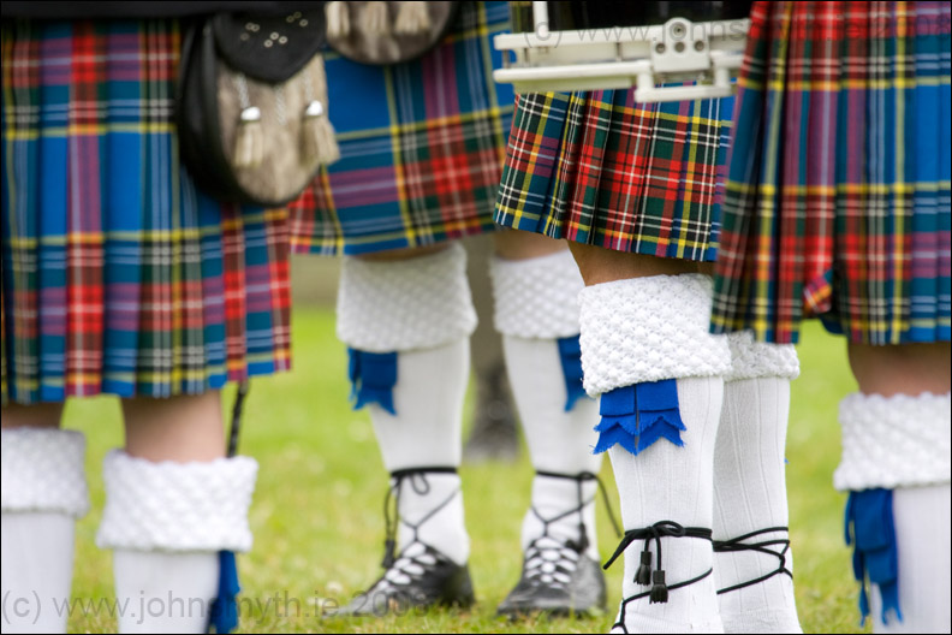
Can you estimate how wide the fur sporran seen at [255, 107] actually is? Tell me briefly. Approximately 0.18m.
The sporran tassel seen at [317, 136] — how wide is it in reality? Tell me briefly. 0.03m, roughly.
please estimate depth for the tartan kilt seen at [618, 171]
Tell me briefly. Depth: 1.67m.
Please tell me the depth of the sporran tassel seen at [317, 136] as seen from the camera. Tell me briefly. 1.93m or so.
